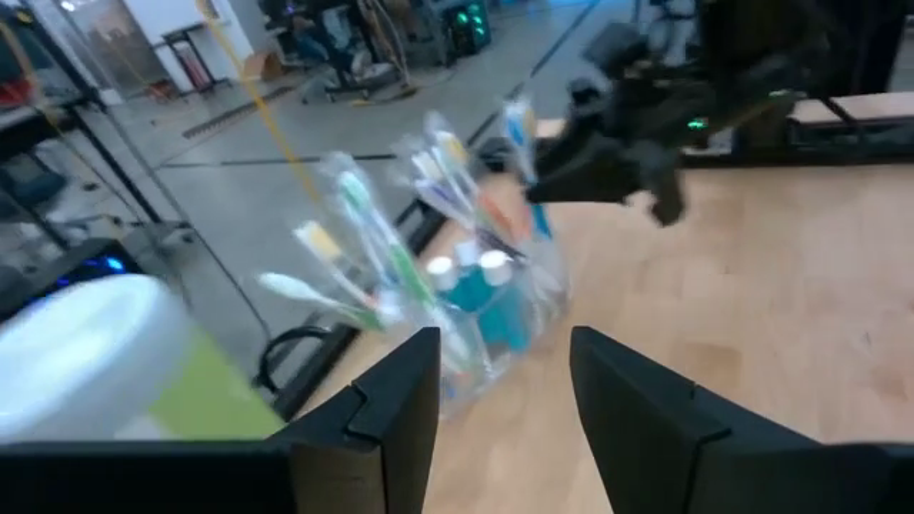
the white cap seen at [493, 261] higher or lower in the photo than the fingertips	higher
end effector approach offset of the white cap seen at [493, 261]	0.248 m
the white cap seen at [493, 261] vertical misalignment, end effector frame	0.070 m down
